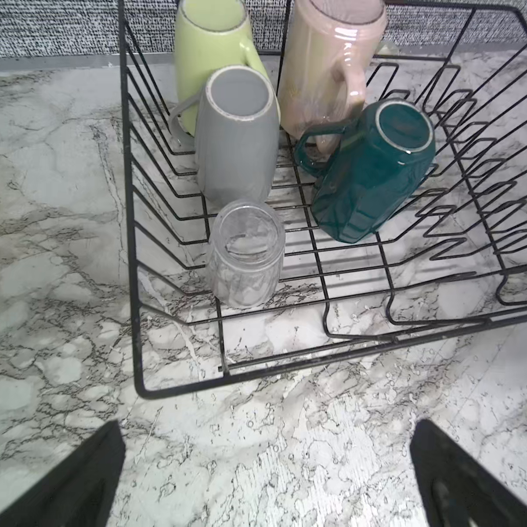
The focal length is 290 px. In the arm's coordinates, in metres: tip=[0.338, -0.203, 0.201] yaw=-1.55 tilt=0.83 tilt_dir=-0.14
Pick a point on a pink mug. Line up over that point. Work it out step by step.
Pink mug: at (336, 34)
Spot straight below the gripper: (225, 401)
Offset right in the picture ≈ 0.071 m
Offset up in the picture ≈ 0.266 m
Picture right, in the arm's axes = (cos(yaw), sin(yaw)) = (cos(-1.55), sin(-1.55)) = (0.021, -1.000)
Picture up, in the arm's axes = (-sin(yaw), cos(yaw)) = (1.000, 0.021)
Move = offset right × picture right + offset up × picture up = 0.071 × (0.021, -1.000) + 0.266 × (1.000, 0.021) = (0.267, -0.065) m
New position = tip + move = (0.338, -0.203) + (0.267, -0.065) = (0.605, -0.268) m
Distance to move = √(0.267² + (-0.065)²) = 0.275 m
Lined up before moving (within 0.02 m)? 0.275 ≥ 0.02, so no
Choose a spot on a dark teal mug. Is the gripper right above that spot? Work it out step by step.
Dark teal mug: at (373, 171)
Spot straight below the gripper: (225, 401)
Offset right in the picture ≈ 0.101 m
Offset up in the picture ≈ 0.160 m
Picture right, in the arm's axes = (cos(yaw), sin(yaw)) = (cos(-1.55), sin(-1.55)) = (0.021, -1.000)
Picture up, in the arm's axes = (-sin(yaw), cos(yaw)) = (1.000, 0.021)
Move = offset right × picture right + offset up × picture up = 0.101 × (0.021, -1.000) + 0.160 × (1.000, 0.021) = (0.162, -0.098) m
New position = tip + move = (0.338, -0.203) + (0.162, -0.098) = (0.500, -0.301) m
Distance to move = √(0.162² + (-0.098)²) = 0.189 m
Lined up (within 0.02 m)? 0.189 ≥ 0.02, so no
